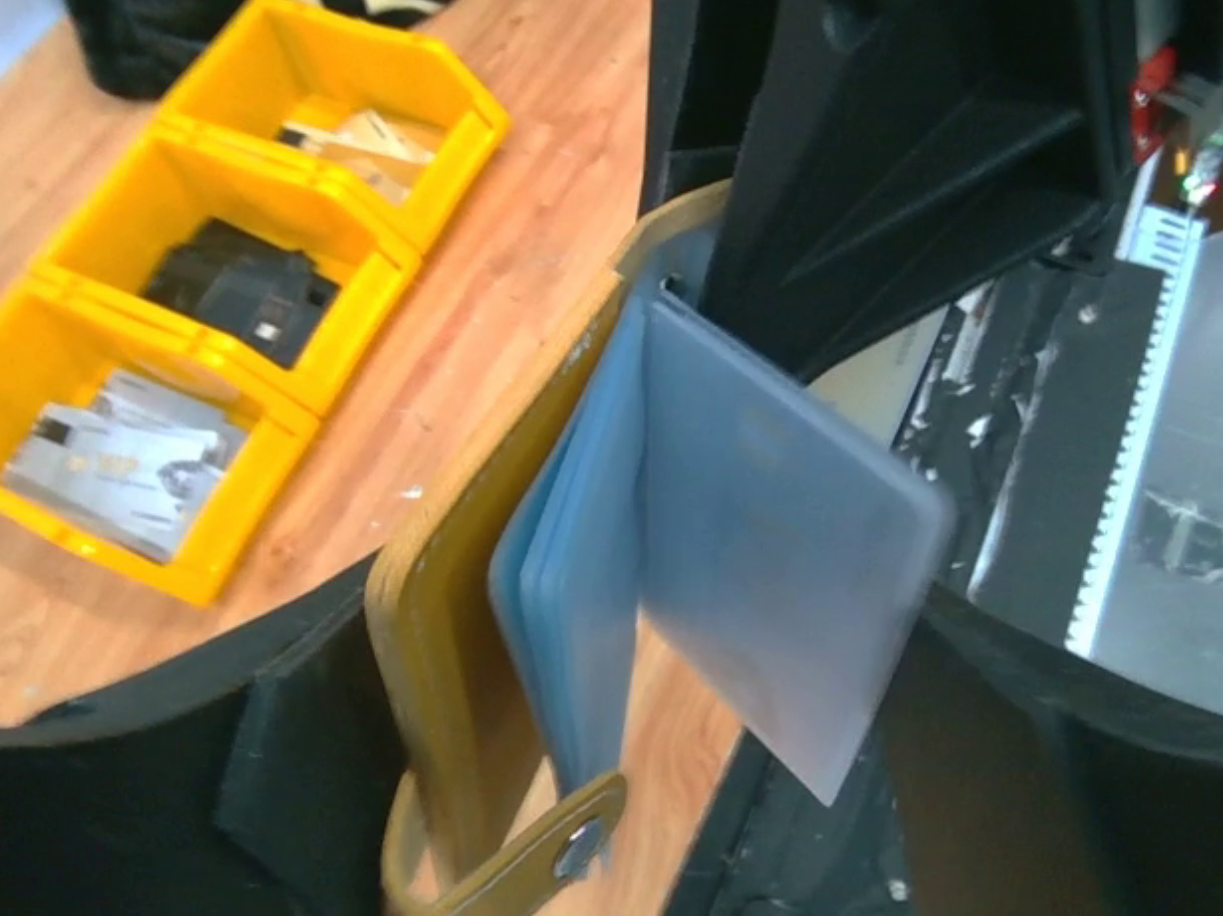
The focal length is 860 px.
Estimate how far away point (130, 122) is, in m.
0.624
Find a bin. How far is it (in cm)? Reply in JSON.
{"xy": [48, 347], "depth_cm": 50.0}
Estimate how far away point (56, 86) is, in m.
0.642
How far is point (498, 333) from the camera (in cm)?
54.2
